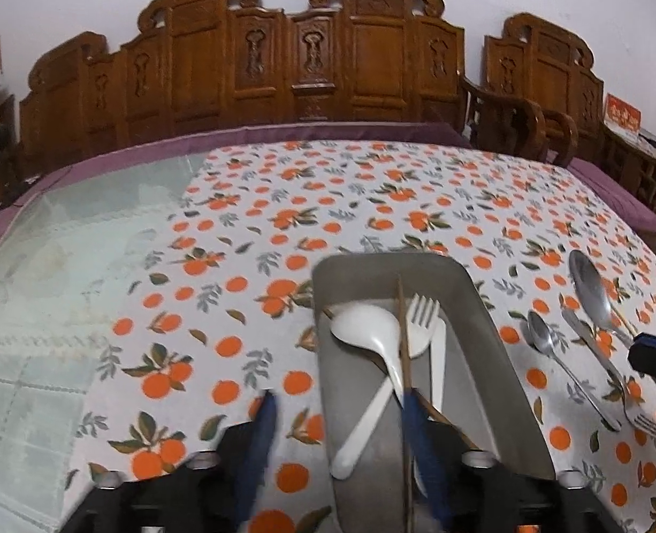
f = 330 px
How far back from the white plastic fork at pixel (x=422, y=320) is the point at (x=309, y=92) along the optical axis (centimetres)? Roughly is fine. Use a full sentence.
Subtracting the depth of the white plastic fork at pixel (x=422, y=320) from that of the point at (x=309, y=92) gives 89 cm.
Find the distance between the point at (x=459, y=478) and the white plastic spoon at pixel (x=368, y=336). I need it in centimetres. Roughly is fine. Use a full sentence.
A straight line from the point at (x=459, y=478) to the white plastic spoon at pixel (x=368, y=336) would be 17 cm long.
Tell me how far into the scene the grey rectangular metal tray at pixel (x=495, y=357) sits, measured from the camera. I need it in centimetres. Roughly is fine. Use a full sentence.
Looking through the camera, the grey rectangular metal tray at pixel (x=495, y=357) is about 20 cm away.
